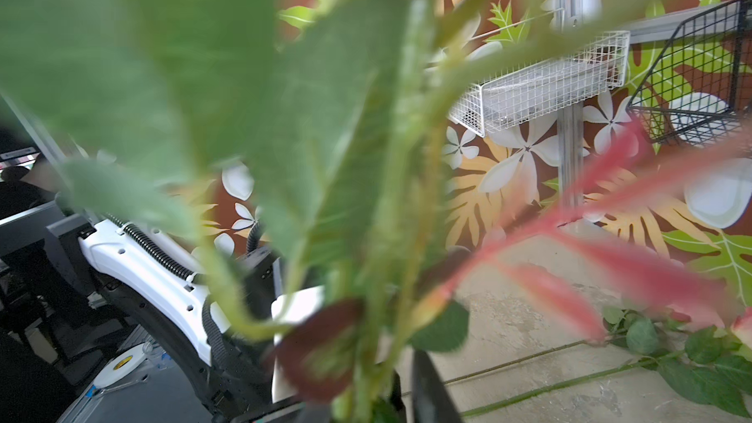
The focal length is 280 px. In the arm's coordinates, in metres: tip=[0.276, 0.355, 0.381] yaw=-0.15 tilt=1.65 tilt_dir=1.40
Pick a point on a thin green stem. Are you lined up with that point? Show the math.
Thin green stem: at (476, 412)
Where the gripper would land, going straight down: below the image
Offset right in the image ≈ 0.051 m
Offset up in the image ≈ 0.202 m
Image right, in the arm's axes = (cos(yaw), sin(yaw)) = (cos(-0.15), sin(-0.15)) = (0.989, -0.149)
Image up, in the arm's axes = (-sin(yaw), cos(yaw)) = (0.149, 0.989)
Move = offset right * image right + offset up * image up = 0.051 * (0.989, -0.149) + 0.202 * (0.149, 0.989) = (0.081, 0.192) m
Goal = tip + move = (0.276, 0.355) + (0.081, 0.192) = (0.357, 0.547) m
Length of the move = sqrt(0.081^2 + 0.192^2) = 0.208 m
Lined up (within 0.02 m)? 0.208 >= 0.02, so no
